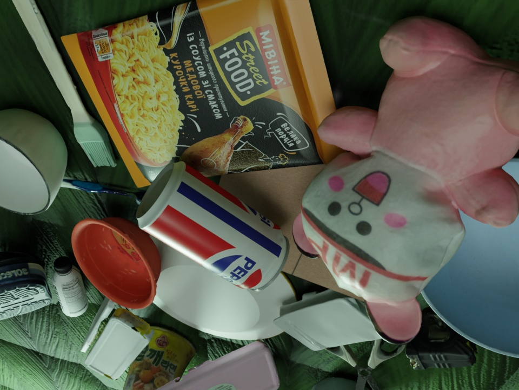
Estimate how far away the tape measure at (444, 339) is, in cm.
52.0
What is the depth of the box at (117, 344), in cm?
72.7
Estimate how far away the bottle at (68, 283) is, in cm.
72.7
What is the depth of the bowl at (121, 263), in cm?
60.7
